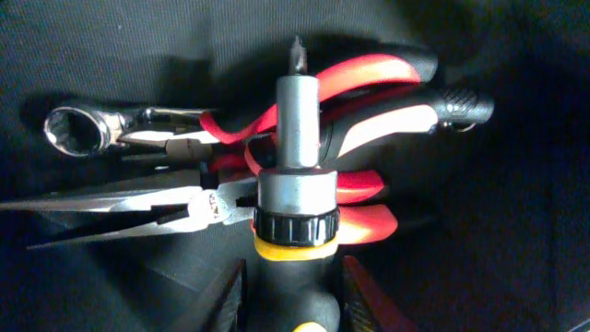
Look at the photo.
Q: Judge whether the spot at pixel (438, 299) lies more than 20 centimetres away from the camera. Write 1 for yes and 0 for no.
A: 0
Q: Checking: how far is the spot at pixel (379, 141) from my camera right now, in cm? Round it. Say it as you would aloud.
A: fourteen centimetres
Q: Need the farther of the spot at pixel (420, 154) and the spot at pixel (536, 303) from the camera.
A: the spot at pixel (420, 154)
Q: What's the extra depth of the spot at pixel (112, 248) beyond the spot at pixel (47, 71), in cm? Round it. Say it as you would aloud.
A: three centimetres
Q: Looking at this photo, what's the depth of the spot at pixel (243, 64), in cm? Round it. Say it as you would aloud.
A: eleven centimetres
